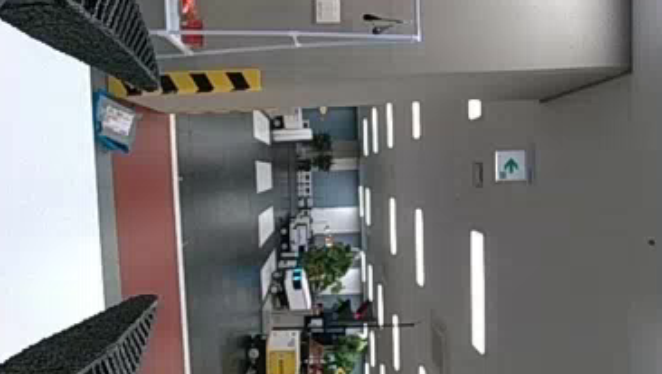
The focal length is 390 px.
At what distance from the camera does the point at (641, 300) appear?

I'd say 79.8 inches.

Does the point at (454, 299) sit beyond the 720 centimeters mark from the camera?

nope

